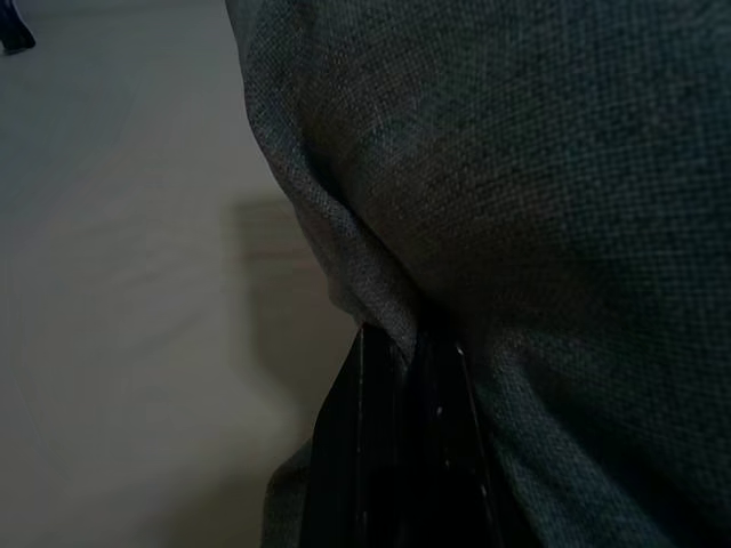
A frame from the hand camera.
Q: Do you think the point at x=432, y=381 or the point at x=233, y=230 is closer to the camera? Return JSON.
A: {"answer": "point at x=432, y=381"}
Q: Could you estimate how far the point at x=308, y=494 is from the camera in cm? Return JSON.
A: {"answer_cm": 6.2}
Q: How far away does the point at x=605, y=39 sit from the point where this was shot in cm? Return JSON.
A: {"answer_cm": 5.5}
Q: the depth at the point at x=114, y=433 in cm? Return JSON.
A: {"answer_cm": 26.4}
